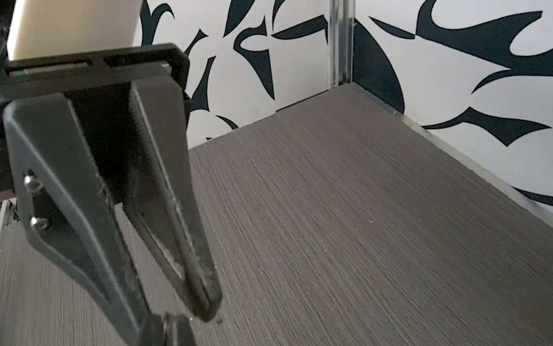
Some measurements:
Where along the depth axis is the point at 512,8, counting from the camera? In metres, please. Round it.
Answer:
It's 0.48 metres away.
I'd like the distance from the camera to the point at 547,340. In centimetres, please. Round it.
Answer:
43 centimetres or so.
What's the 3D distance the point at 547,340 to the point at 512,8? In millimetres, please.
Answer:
Close to 324 millimetres.
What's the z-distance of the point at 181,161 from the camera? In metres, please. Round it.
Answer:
Close to 0.12 metres.
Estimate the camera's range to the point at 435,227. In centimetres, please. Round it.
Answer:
Approximately 52 centimetres.
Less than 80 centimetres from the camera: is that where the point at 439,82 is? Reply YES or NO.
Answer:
YES.
